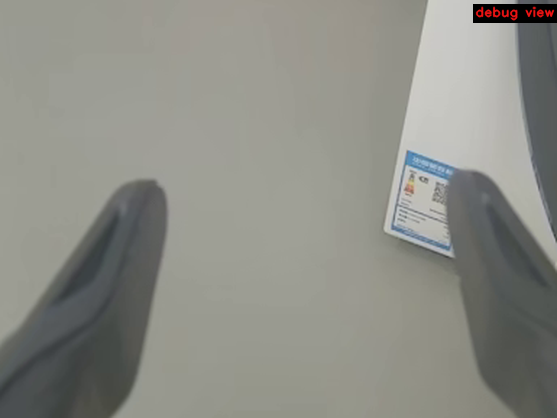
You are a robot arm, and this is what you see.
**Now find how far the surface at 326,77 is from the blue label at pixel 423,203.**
~35.8 cm

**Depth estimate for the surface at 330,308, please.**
~72.2 cm

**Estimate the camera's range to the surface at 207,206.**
~82.1 cm

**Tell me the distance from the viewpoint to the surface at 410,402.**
~65.2 cm

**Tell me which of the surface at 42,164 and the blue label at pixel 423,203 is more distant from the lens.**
the surface at 42,164

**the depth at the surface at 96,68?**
~100.5 cm

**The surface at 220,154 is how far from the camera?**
~88.2 cm

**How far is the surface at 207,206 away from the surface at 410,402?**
~30.4 cm

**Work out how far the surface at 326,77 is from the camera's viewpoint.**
~101.4 cm

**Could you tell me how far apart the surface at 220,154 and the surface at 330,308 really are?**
~25.6 cm

